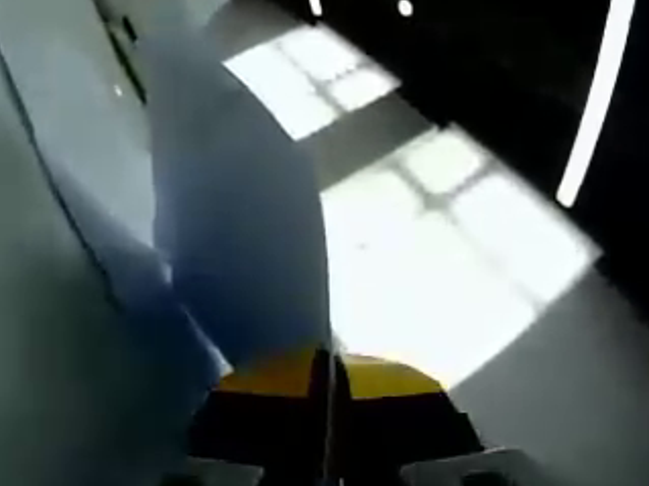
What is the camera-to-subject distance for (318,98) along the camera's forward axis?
390.2 centimetres

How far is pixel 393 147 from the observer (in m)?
3.41

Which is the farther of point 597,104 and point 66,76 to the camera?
point 597,104

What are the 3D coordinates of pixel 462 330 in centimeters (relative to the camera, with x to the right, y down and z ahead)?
(83.3, 55.8, 250.4)

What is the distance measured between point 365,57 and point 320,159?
4.940 feet

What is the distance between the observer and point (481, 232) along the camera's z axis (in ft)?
9.33

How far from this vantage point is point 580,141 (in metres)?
2.04

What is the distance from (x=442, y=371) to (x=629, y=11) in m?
2.12

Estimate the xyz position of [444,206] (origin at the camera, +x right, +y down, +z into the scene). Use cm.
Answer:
(86.8, -24.6, 302.4)

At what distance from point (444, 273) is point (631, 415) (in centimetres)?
158.2

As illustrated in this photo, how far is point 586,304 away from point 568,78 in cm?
146.7

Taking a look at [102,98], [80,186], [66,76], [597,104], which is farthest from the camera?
[597,104]

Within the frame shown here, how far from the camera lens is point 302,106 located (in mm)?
3863

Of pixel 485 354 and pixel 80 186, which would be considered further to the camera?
pixel 485 354

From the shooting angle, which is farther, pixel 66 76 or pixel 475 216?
pixel 475 216

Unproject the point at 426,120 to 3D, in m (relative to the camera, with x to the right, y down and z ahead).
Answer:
(0.886, -1.030, 3.523)

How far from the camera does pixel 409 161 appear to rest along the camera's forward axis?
3.30m

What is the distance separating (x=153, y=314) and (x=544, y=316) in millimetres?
2673

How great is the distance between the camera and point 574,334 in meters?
2.30

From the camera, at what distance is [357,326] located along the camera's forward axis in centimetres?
266.4

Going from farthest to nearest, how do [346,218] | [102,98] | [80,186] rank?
1. [346,218]
2. [102,98]
3. [80,186]

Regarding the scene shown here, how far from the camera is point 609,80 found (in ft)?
5.33

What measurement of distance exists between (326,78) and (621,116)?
2.85m
